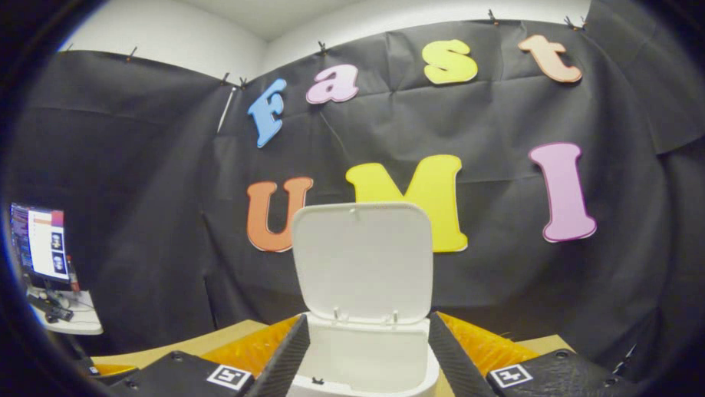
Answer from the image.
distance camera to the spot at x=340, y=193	767 mm
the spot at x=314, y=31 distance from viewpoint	1601 mm
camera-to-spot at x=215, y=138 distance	1105 mm
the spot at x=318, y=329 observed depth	323 mm
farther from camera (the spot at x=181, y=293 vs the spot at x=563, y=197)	the spot at x=181, y=293
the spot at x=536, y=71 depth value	505 mm
